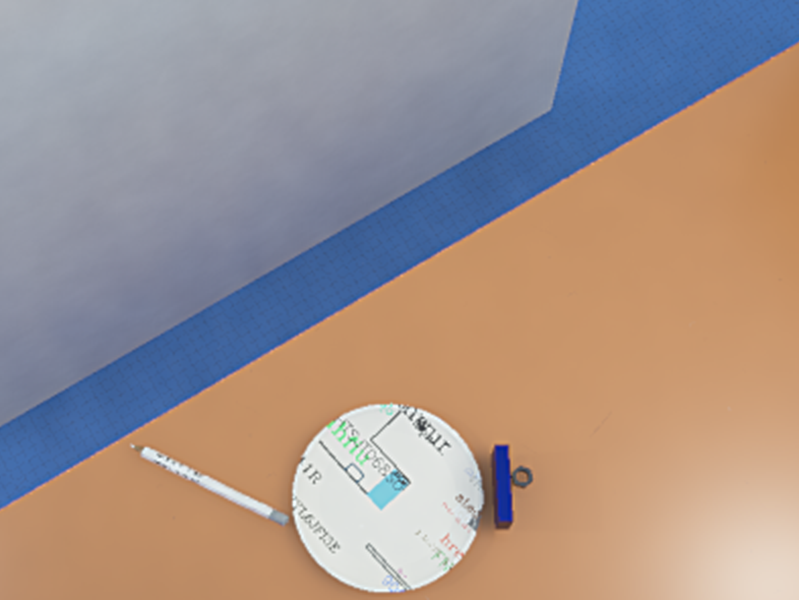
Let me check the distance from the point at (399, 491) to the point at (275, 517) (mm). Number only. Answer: 103
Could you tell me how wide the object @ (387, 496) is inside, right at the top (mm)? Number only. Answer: 148
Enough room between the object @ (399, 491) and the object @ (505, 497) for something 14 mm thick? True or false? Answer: false
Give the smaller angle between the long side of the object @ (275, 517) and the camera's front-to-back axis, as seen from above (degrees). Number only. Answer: 64
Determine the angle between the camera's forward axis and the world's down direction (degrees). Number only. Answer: 18
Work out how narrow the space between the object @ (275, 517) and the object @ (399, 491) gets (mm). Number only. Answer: 8
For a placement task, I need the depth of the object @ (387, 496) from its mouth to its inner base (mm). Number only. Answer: 9
